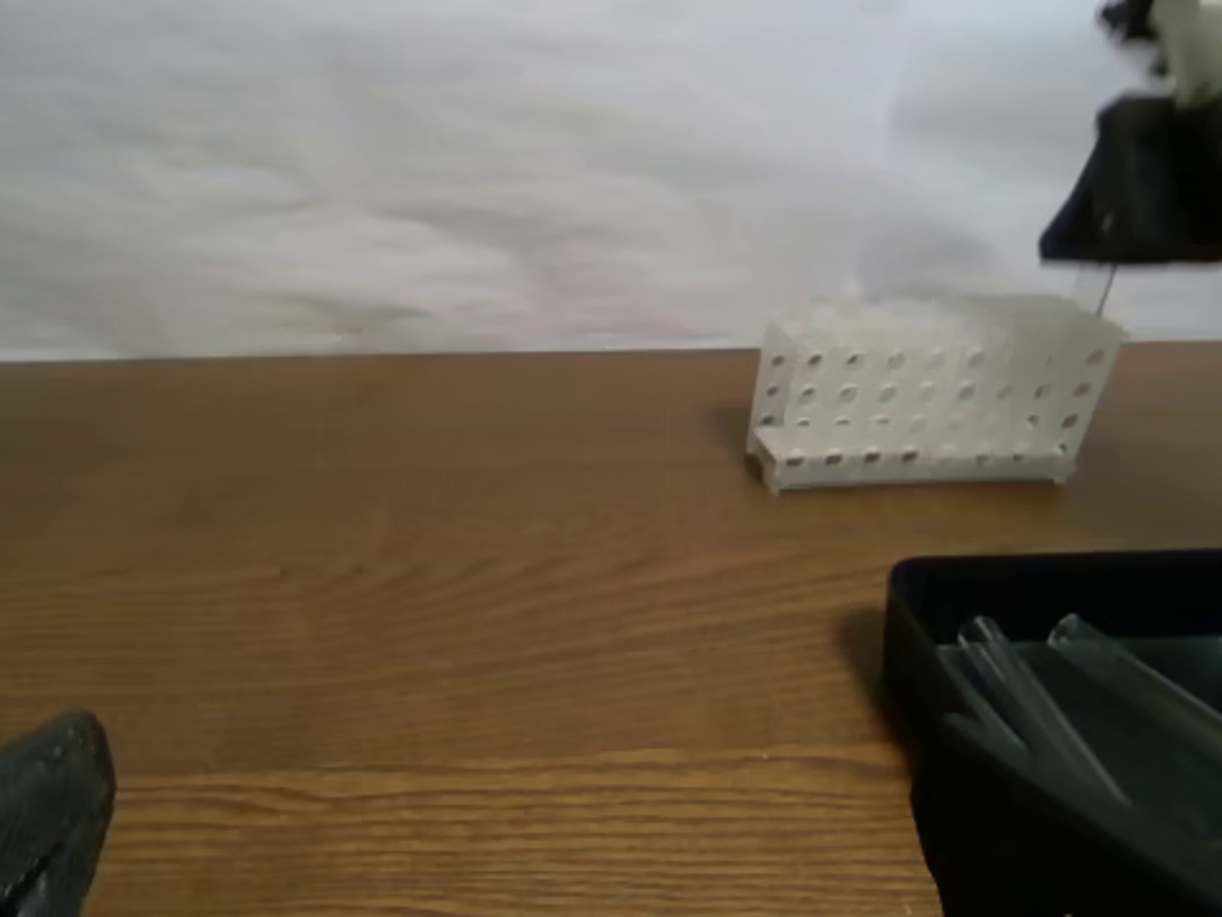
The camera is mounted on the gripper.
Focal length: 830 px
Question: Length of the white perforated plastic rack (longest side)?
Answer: About 19.1 centimeters, I think.

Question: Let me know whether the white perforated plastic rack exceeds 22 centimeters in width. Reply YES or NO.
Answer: NO

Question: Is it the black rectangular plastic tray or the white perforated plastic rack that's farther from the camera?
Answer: It would be the white perforated plastic rack.

